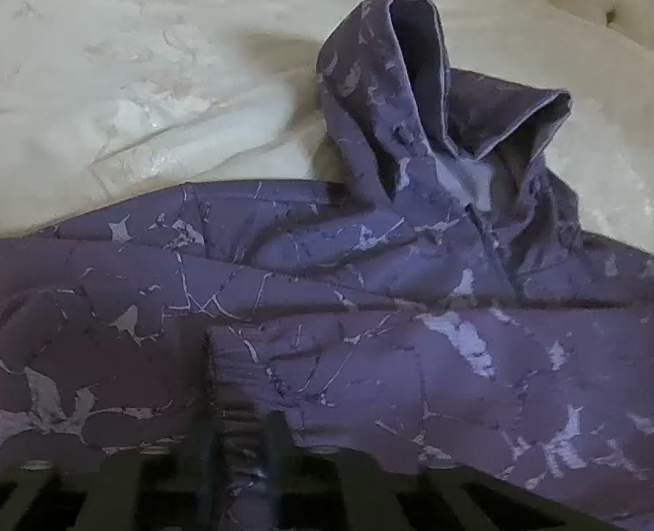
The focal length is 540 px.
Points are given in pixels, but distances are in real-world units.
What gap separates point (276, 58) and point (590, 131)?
14.21 inches

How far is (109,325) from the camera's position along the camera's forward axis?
16.2cm

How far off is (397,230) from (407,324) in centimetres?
7.8

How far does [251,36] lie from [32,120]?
0.244m

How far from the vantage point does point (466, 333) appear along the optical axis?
214mm

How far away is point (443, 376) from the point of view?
0.195m

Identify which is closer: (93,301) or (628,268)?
(93,301)

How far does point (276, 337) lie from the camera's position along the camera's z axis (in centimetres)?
17.9

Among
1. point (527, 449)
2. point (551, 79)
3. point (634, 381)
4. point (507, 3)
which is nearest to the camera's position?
point (527, 449)

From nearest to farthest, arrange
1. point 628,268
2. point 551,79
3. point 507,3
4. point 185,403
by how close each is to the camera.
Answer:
1. point 185,403
2. point 628,268
3. point 551,79
4. point 507,3

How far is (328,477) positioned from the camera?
9.3 centimetres

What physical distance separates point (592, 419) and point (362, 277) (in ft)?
0.412

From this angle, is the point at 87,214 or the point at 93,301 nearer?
the point at 93,301

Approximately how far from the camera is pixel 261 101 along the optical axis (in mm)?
357

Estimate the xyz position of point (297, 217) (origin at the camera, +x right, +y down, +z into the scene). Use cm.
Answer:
(-1.4, -2.4, 26.0)

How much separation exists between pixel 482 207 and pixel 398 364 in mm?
166

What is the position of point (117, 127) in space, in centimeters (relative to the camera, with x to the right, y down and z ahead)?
(-12.2, -8.4, 29.0)

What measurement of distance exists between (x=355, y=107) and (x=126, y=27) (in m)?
0.234

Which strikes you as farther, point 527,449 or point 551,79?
point 551,79

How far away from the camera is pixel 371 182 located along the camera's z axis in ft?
0.938

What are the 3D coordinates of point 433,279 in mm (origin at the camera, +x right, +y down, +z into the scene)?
(52, 6, 255)

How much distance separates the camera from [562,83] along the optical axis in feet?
2.078

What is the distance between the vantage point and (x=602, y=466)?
0.635ft
